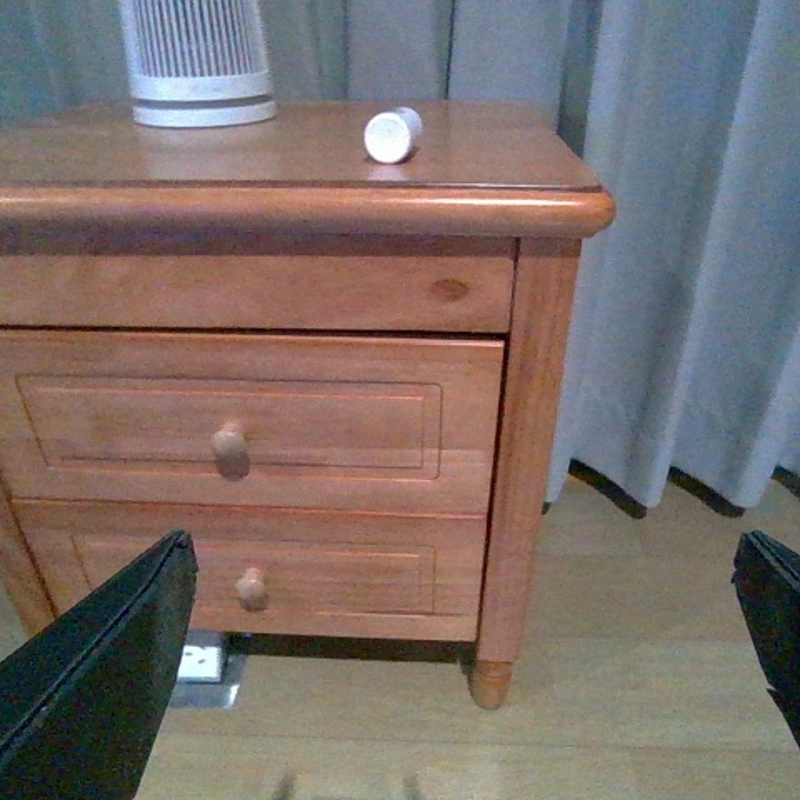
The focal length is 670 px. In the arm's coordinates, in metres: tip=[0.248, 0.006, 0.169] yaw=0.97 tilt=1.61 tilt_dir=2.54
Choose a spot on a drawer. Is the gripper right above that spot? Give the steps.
Drawer: pixel (229, 420)
Going straight down, the gripper lands: below the picture
Offset right in the picture ≈ -0.137 m
Offset up in the picture ≈ 0.331 m
Picture right, in the arm's axes = (cos(yaw), sin(yaw)) = (cos(0.97), sin(0.97)) = (0.565, 0.825)
Picture up, in the arm's axes = (-sin(yaw), cos(yaw)) = (-0.825, 0.565)
Move = offset right * picture right + offset up * picture up = -0.137 * (0.565, 0.825) + 0.331 * (-0.825, 0.565) = (-0.350, 0.074) m
Goal = tip + move = (0.248, 0.006) + (-0.350, 0.074) = (-0.102, 0.080) m
Distance to move = sqrt((-0.350)^2 + 0.074^2) = 0.358 m
Lined up (within 0.02 m)? 0.358 >= 0.02, so no
